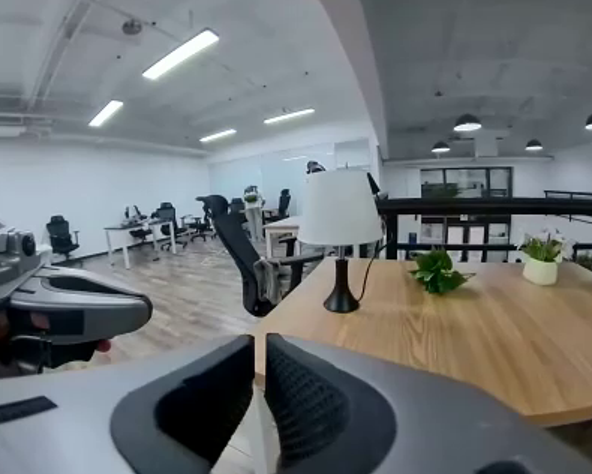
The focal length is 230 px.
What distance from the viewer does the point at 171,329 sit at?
6.146 feet

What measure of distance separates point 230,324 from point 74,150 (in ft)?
18.87

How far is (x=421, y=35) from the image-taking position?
263.3 centimetres

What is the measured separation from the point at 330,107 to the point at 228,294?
5166 mm

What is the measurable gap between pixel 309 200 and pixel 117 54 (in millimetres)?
4626

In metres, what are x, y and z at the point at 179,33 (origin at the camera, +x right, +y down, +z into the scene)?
(-1.715, -3.201, 2.489)

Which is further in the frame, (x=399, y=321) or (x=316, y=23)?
(x=316, y=23)

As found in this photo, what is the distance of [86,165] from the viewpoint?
13.086ft

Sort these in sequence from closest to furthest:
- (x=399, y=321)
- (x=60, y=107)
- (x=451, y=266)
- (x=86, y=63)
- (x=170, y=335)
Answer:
(x=399, y=321) → (x=451, y=266) → (x=170, y=335) → (x=86, y=63) → (x=60, y=107)

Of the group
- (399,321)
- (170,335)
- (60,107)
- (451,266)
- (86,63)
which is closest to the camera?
(399,321)

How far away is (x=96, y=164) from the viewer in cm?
420.4

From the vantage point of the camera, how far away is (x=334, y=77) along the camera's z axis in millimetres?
4458

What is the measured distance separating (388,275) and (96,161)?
6557mm

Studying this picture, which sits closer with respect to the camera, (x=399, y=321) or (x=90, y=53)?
(x=399, y=321)

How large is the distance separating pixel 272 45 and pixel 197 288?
423.0 centimetres

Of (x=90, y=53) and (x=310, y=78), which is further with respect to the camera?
(x=310, y=78)

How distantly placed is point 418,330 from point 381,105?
3.21 m

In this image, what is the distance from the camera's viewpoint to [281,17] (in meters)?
2.61

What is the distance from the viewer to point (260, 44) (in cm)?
318.1

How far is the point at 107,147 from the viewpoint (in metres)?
4.37

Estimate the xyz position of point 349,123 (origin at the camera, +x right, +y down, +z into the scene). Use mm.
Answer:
(1454, -2875, 5488)

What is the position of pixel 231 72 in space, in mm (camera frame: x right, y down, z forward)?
(-1227, -3382, 3886)

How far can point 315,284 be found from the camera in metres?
0.84
